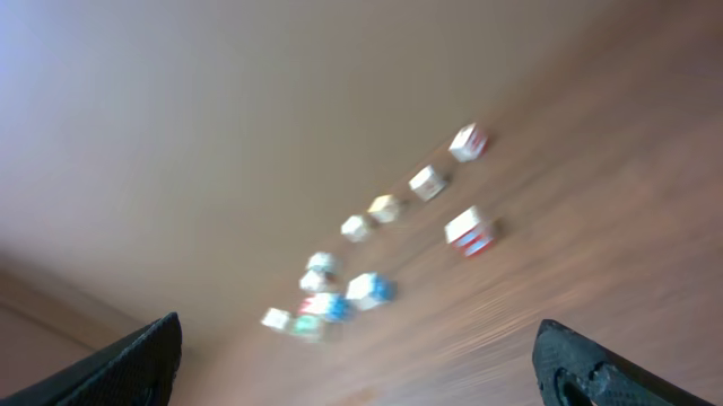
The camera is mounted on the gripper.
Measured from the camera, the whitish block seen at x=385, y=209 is 0.558 metres away.
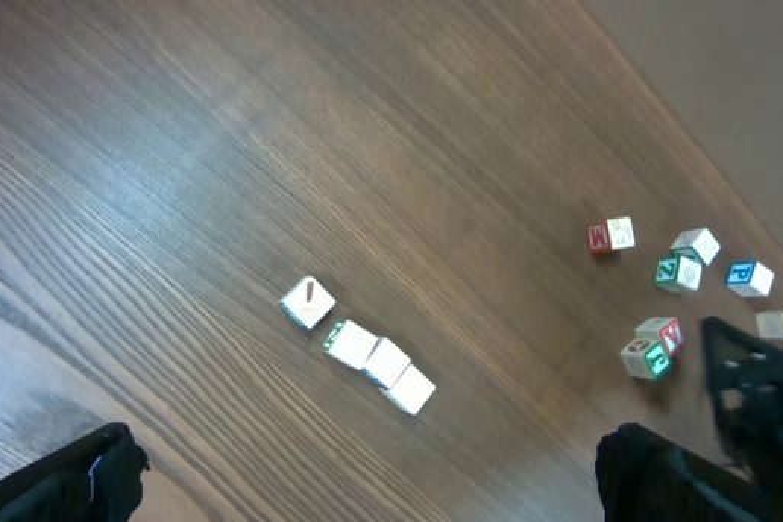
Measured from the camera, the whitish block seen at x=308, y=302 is 0.382 metres away.
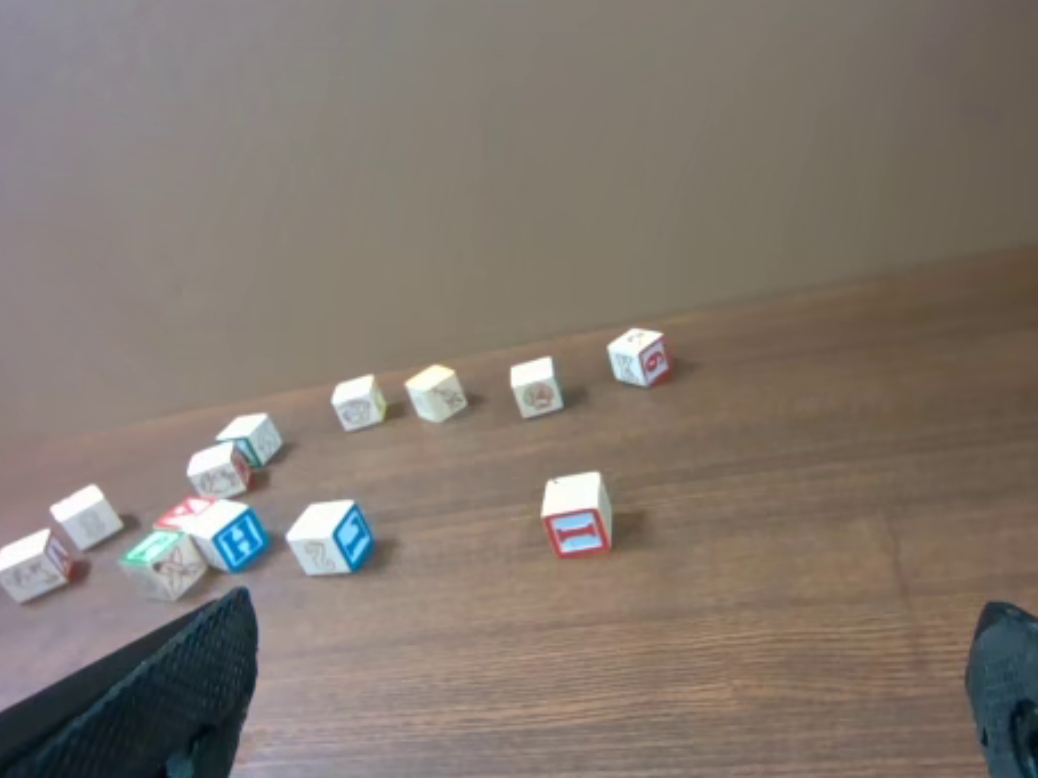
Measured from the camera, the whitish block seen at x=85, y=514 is 0.513 metres away.
